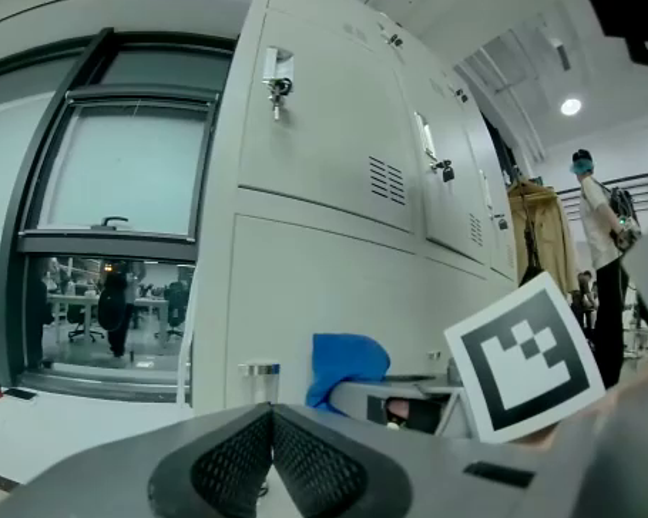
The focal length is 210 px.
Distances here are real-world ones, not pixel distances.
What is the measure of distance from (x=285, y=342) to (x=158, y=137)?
3.994 ft

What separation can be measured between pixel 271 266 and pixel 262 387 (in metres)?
0.124

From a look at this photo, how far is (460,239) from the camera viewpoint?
0.411m

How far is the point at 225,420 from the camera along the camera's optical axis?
0.071m

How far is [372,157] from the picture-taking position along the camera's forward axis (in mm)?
316

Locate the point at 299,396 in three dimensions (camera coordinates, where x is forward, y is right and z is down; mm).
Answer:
(202, -21, 148)

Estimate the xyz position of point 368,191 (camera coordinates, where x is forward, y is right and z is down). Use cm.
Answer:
(29.7, 6.1, -9.1)

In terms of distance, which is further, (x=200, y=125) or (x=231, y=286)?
(x=200, y=125)

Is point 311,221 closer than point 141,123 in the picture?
Yes

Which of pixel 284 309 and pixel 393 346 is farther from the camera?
pixel 393 346

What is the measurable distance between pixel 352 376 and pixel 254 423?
0.113 metres

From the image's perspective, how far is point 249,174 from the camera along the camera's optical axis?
0.214 metres

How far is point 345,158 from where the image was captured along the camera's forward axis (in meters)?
0.287

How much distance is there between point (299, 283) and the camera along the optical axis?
0.729 ft

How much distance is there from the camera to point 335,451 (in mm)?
58

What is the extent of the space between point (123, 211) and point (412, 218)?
1051 millimetres

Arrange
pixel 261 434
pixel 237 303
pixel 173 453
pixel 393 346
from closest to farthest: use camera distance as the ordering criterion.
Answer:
pixel 173 453 < pixel 261 434 < pixel 237 303 < pixel 393 346

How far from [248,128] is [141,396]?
1.001m

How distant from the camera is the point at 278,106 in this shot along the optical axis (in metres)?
0.248

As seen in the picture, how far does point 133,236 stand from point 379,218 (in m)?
0.902

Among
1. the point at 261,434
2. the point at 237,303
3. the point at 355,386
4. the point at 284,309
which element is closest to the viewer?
the point at 261,434

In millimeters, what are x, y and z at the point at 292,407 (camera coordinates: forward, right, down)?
(91, -13, 75)

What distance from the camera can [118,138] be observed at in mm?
727
